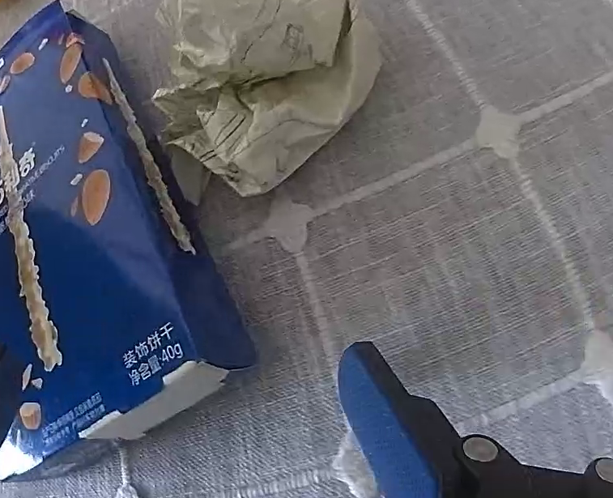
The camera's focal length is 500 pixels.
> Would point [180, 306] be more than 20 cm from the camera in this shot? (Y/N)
N
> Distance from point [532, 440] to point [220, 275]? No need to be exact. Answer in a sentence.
The straight-line distance between point [220, 275] and point [532, 440] is 10 cm.
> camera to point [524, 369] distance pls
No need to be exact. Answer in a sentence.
The distance between the lens and point [524, 369] is 12 cm.
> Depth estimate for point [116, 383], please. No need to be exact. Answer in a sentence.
Relative to the camera, point [116, 383] sits at a depth of 11 cm.
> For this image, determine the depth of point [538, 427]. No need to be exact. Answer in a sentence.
The depth of point [538, 427] is 11 cm.
